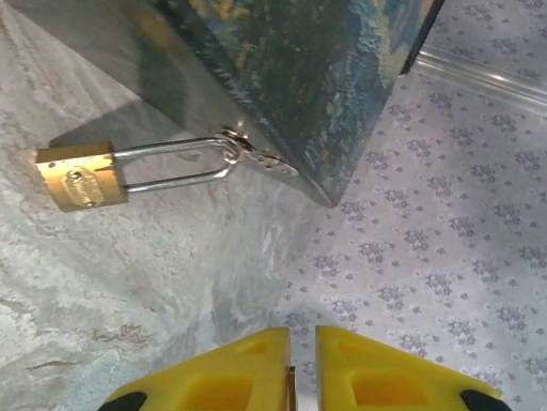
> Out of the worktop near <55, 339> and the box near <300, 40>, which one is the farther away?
worktop
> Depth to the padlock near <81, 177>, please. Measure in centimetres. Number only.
15.9
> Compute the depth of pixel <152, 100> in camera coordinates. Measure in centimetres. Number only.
18.6
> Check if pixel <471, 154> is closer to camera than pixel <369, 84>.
Nope
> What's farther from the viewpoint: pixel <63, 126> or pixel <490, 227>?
pixel <490, 227>
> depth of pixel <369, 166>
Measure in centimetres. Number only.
81.9
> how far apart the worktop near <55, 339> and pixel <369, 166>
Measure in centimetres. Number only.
68.8
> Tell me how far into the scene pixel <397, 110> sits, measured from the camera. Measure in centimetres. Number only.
84.3
